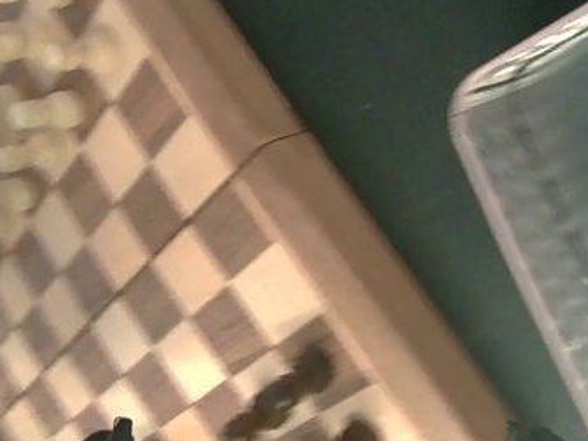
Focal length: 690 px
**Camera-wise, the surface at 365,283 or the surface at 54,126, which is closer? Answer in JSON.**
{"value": "surface at 365,283"}

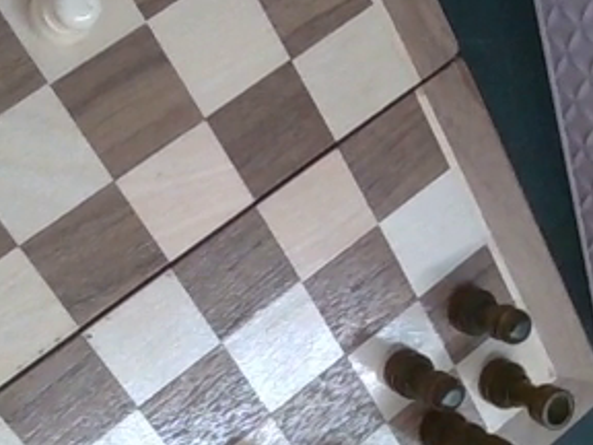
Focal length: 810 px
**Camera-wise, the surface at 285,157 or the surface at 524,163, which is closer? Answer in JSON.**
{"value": "surface at 285,157"}

